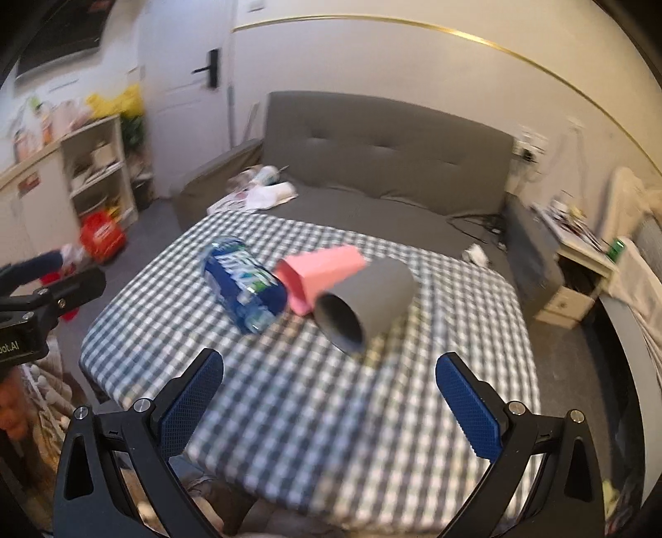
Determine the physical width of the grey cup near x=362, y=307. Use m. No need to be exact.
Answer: About 0.06 m
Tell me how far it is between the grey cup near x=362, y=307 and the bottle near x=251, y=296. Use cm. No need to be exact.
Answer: About 10 cm
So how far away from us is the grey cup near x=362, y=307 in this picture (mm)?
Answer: About 223 mm
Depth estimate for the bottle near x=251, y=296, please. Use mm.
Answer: About 226 mm
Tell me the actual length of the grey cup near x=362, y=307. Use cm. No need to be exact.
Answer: About 12 cm
